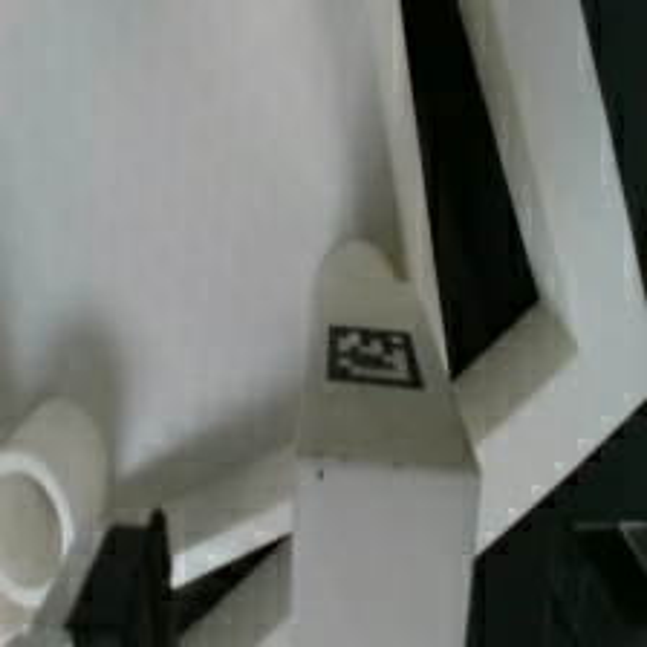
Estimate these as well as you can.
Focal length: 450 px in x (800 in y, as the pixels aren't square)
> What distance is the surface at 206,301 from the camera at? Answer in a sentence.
The estimated depth of the surface at 206,301 from the camera is 6.5 in.
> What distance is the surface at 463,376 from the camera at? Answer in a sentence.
The estimated depth of the surface at 463,376 from the camera is 6.6 in.
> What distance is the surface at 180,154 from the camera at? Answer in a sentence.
The estimated depth of the surface at 180,154 from the camera is 6.1 in.
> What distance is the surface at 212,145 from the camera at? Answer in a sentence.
The estimated depth of the surface at 212,145 from the camera is 6.1 in.
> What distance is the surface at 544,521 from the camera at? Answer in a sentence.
The estimated depth of the surface at 544,521 from the camera is 7.1 in.
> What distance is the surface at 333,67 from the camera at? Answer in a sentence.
The estimated depth of the surface at 333,67 from the camera is 5.9 in.
